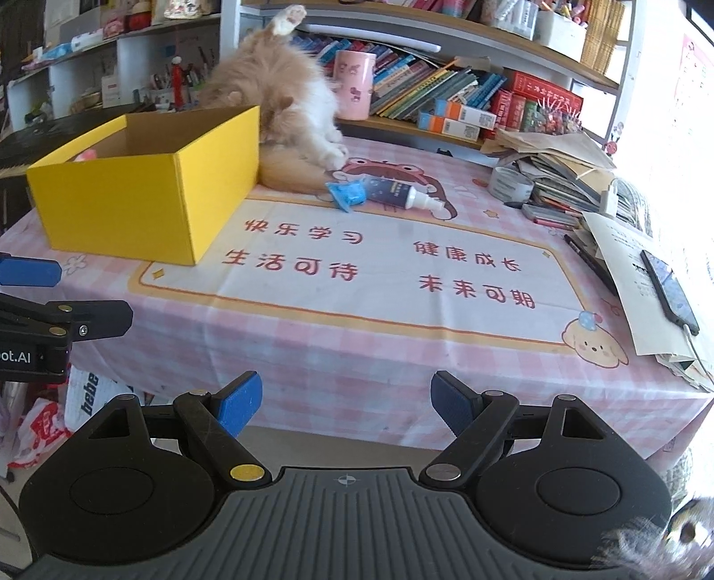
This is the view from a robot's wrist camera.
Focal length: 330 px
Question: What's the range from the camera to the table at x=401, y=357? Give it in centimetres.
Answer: Roughly 25.5 cm from the viewpoint.

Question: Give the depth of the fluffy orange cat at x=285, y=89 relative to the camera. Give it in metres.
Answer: The camera is 0.443 m from the fluffy orange cat at x=285, y=89.

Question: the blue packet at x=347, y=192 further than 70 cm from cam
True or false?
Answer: false

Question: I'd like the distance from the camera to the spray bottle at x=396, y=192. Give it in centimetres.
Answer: It's about 42.1 cm away.

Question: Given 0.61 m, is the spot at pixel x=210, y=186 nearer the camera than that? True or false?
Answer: true

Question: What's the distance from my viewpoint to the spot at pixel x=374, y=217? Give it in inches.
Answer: 16.2 in from the camera.

